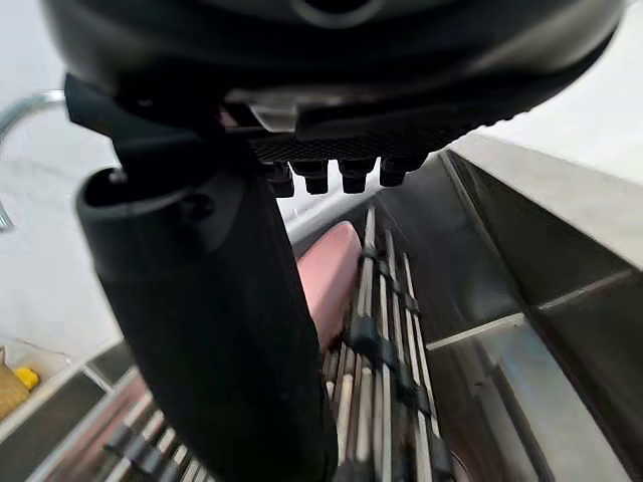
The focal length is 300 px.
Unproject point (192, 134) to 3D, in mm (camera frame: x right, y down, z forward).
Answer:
(-22, -18, 50)

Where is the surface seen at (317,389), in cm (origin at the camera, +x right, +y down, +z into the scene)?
(-0.2, 3.5, 7.4)

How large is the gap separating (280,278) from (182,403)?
0.028 meters

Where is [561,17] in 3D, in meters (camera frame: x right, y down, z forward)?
(0.030, -0.030, 0.039)

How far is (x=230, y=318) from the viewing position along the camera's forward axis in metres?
0.052

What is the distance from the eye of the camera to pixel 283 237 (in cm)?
6.6

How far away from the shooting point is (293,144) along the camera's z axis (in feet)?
0.236

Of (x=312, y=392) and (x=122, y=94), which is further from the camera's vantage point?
(x=312, y=392)

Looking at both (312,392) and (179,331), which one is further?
(312,392)

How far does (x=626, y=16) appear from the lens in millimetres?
303

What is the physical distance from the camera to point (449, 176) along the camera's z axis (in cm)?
27.3

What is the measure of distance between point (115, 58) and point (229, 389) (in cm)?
5.5

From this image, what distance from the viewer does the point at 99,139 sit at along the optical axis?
1.532ft

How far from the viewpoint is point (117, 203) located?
47 millimetres

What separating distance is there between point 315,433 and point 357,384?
81 millimetres

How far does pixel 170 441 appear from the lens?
9.27 inches

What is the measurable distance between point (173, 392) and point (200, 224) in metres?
0.031

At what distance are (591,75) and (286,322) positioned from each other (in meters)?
0.368

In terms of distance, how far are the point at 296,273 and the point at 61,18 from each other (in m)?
0.057

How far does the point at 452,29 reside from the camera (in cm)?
4.0
